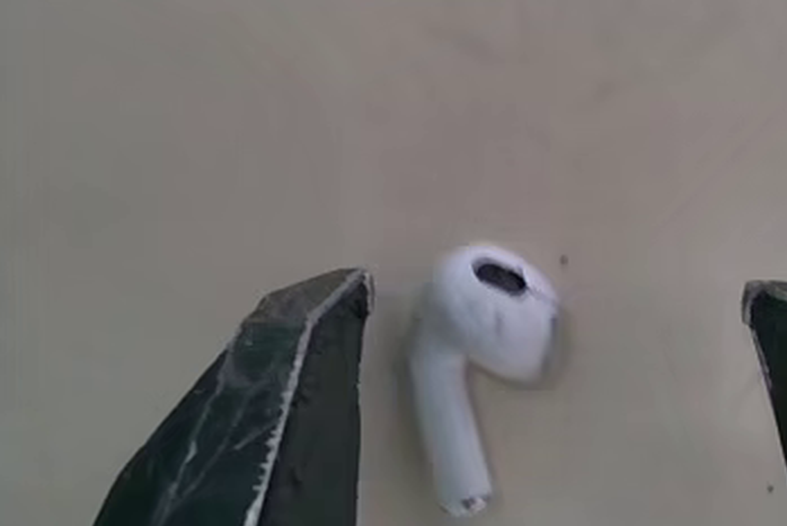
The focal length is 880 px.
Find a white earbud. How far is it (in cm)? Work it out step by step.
Location: (488, 310)
Edges: (430, 462), (516, 255)
Span in pixels = √((516 − 430)² + (462 − 255)²) = 224 px
True span ≈ 2.6 cm
Distance from the camera = focal length × true span / span in pixels = 880 × 2.6 / 224 = 10.2 cm
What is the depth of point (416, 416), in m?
0.101
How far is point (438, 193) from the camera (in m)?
0.107
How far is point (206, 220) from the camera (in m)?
0.104
